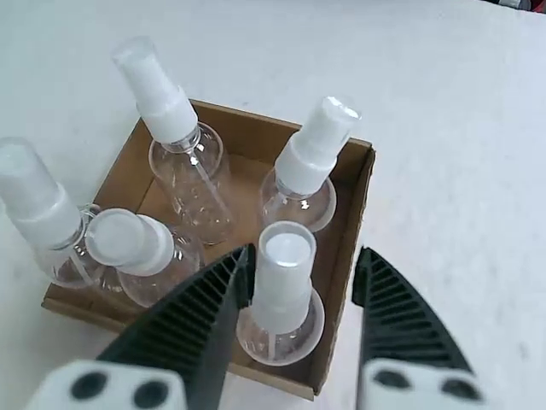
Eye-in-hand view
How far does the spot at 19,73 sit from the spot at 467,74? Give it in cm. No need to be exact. 40 cm
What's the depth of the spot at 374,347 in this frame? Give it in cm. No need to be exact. 9 cm
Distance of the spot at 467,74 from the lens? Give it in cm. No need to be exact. 34 cm
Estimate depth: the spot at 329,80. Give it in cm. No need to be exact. 34 cm
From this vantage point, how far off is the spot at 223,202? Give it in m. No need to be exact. 0.24 m
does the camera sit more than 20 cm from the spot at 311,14 Yes
